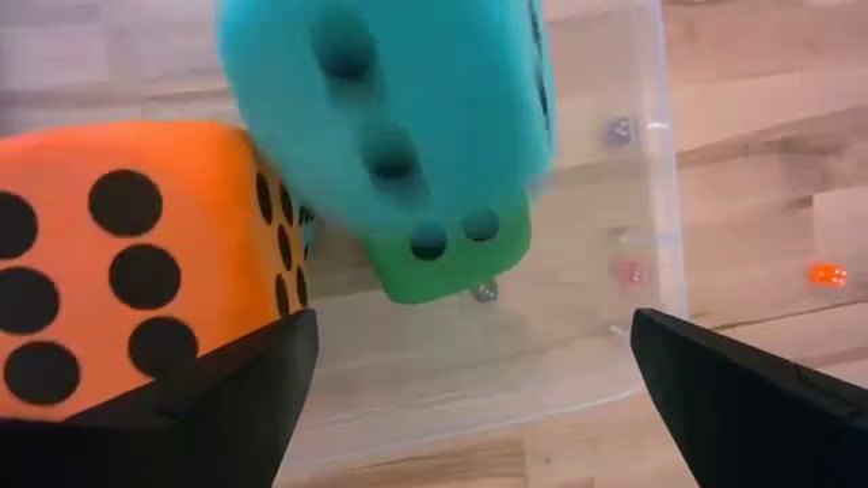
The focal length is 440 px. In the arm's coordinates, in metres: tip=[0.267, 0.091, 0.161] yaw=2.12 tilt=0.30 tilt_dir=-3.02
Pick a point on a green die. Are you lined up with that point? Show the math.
Green die: at (441, 251)
Going straight down, the gripper lands at: (434, 273)
Gap right in the picture: about 0.003 m
Gap up in the picture: about 0.010 m
Picture right, in the arm's axes = (cos(yaw), sin(yaw)) = (cos(2.12), sin(2.12)) = (-0.522, 0.853)
Picture up, in the arm's axes = (-sin(yaw), cos(yaw)) = (-0.853, -0.522)
Move = gap right * picture right + gap up * picture up = 0.003 * (-0.522, 0.853) + 0.010 * (-0.853, -0.522) = (-0.010, -0.003) m
Target = tip + move = (0.267, 0.091) + (-0.010, -0.003) = (0.257, 0.088) m
Distance to move = sqrt((-0.010)^2 + (-0.003)^2) = 0.010 m
Lined up (within 0.02 m)? 0.010 < 0.02, so yes
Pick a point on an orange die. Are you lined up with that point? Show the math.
Orange die: at (122, 271)
Going straight down, the gripper lands at: (434, 273)
Gap right in the picture: about -0.088 m
Gap up in the picture: about 0.013 m
Picture right, in the arm's axes = (cos(yaw), sin(yaw)) = (cos(2.12), sin(2.12)) = (-0.522, 0.853)
Picture up, in the arm's axes = (-sin(yaw), cos(yaw)) = (-0.853, -0.522)
Move = gap right * picture right + gap up * picture up = -0.088 * (-0.522, 0.853) + 0.013 * (-0.853, -0.522) = (0.035, -0.082) m
Target = tip + move = (0.267, 0.091) + (0.035, -0.082) = (0.302, 0.009) m
Distance to move = sqrt(0.035^2 + (-0.082)^2) = 0.089 m
Lined up (within 0.02 m)? 0.089 >= 0.02, so no
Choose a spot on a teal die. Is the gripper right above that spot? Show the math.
Teal die: at (393, 110)
Going straight down, the gripper lands at: (434, 273)
Gap right in the picture: about -0.021 m
Gap up in the picture: about 0.052 m
Picture right, in the arm's axes = (cos(yaw), sin(yaw)) = (cos(2.12), sin(2.12)) = (-0.522, 0.853)
Picture up, in the arm's axes = (-sin(yaw), cos(yaw)) = (-0.853, -0.522)
Move = gap right * picture right + gap up * picture up = -0.021 * (-0.522, 0.853) + 0.052 * (-0.853, -0.522) = (-0.033, -0.045) m
Target = tip + move = (0.267, 0.091) + (-0.033, -0.045) = (0.234, 0.046) m
Distance to move = sqrt((-0.033)^2 + (-0.045)^2) = 0.056 m
Lined up (within 0.02 m)? 0.056 >= 0.02, so no
